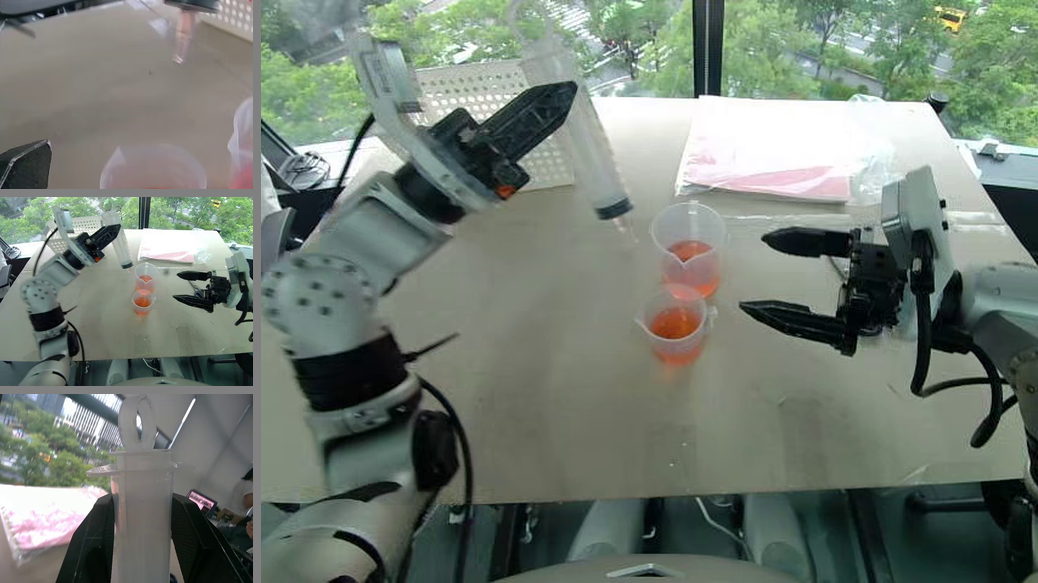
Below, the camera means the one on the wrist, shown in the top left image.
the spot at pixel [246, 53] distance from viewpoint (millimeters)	523
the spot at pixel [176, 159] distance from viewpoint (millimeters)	261
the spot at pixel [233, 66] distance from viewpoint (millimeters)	497
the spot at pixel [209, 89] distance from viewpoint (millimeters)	456
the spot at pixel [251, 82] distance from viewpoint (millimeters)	462
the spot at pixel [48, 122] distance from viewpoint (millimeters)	426
